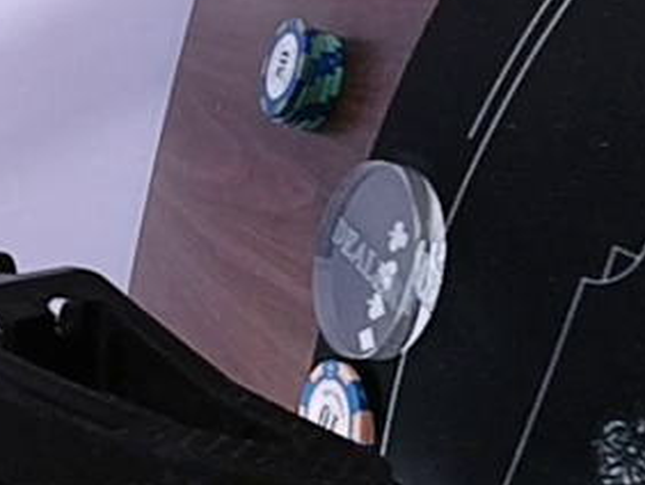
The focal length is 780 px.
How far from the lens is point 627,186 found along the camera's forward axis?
0.156m

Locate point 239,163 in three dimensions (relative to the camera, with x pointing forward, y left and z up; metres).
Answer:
(0.372, 0.040, 0.038)

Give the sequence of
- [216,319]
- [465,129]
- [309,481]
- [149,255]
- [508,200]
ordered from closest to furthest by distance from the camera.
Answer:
1. [309,481]
2. [508,200]
3. [465,129]
4. [216,319]
5. [149,255]

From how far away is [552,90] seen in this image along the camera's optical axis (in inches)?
7.13

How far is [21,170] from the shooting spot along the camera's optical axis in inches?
21.52

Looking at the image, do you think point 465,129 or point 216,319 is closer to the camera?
point 465,129

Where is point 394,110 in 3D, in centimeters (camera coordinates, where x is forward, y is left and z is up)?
(24.5, -2.3, 4.2)

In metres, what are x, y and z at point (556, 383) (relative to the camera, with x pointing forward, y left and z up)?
(0.166, -0.052, -0.032)

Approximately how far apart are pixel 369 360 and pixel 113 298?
112 mm

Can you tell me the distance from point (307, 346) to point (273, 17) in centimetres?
16.9

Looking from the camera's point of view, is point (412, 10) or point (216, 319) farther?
point (216, 319)

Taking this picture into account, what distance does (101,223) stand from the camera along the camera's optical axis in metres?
0.577

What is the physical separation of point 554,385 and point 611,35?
0.081 meters

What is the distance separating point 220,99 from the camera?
0.413 meters

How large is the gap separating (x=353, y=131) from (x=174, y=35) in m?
0.319

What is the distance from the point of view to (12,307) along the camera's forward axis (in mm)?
124

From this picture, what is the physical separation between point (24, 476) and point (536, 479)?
0.379 feet

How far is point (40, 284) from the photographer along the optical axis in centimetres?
13.2

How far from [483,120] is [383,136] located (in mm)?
52

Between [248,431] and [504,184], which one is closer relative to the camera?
[248,431]

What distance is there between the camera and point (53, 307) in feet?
0.432

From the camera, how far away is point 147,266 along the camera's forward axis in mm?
493

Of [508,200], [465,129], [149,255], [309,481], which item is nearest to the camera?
[309,481]
